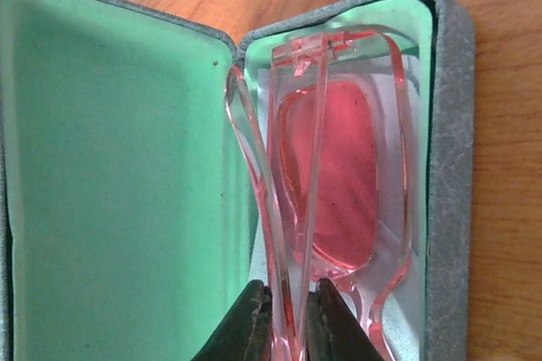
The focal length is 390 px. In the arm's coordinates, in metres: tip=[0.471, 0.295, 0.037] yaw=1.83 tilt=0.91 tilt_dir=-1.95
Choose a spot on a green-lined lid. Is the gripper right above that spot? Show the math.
Green-lined lid: at (106, 183)
Going straight down, the gripper lands at: (291, 293)
Gap right in the picture ≈ -0.031 m
Gap up in the picture ≈ 0.027 m
Picture right, in the arm's axes = (cos(yaw), sin(yaw)) = (cos(1.83), sin(1.83)) = (-0.256, 0.967)
Picture up, in the arm's axes = (-sin(yaw), cos(yaw)) = (-0.967, -0.256)
Move = gap right × picture right + gap up × picture up = -0.031 × (-0.256, 0.967) + 0.027 × (-0.967, -0.256) = (-0.018, -0.037) m
Target = tip + move = (0.471, 0.295) + (-0.018, -0.037) = (0.453, 0.258) m
Length of the move = √((-0.018)² + (-0.037)²) = 0.041 m
Lined up (within 0.02 m)? 0.041 ≥ 0.02, so no
